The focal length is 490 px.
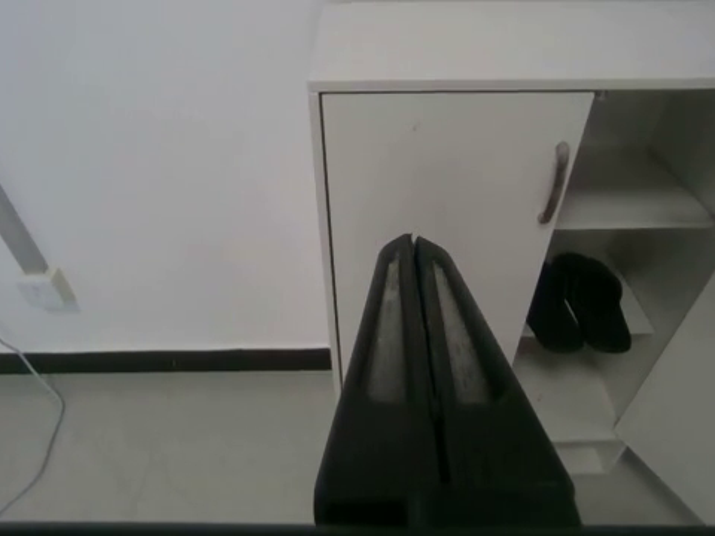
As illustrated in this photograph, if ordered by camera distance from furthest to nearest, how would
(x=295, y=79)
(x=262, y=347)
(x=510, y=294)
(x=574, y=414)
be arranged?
(x=262, y=347) > (x=574, y=414) > (x=295, y=79) > (x=510, y=294)

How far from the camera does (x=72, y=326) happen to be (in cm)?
90.8

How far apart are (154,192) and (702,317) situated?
73.0 centimetres

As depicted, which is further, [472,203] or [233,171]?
[233,171]

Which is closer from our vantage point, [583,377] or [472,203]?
[472,203]

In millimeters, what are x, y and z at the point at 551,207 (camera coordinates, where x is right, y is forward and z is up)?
(175, 437, 54)

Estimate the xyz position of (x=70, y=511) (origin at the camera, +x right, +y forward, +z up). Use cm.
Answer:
(-45.8, 79.1, -39.0)

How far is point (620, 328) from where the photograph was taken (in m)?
0.646

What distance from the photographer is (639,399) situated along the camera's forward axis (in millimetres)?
670

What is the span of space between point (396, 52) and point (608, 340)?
1.524 ft

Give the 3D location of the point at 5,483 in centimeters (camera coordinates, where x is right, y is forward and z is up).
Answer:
(-59.4, 83.9, -36.4)

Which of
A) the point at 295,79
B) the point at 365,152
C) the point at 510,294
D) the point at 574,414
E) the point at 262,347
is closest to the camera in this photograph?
the point at 365,152

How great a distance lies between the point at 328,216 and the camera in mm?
432

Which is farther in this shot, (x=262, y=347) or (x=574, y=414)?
(x=262, y=347)

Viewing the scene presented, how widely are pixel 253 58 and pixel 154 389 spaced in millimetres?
667

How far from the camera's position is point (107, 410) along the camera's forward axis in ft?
3.059

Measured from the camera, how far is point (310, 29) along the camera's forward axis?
1.865 feet

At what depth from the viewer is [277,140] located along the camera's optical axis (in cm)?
66.1

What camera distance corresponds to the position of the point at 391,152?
0.397 m

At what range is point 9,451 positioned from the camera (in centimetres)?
88.0

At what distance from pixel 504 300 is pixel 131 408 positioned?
74.9 centimetres

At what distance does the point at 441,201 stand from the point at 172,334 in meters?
0.672

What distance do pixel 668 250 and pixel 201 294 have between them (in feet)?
2.346
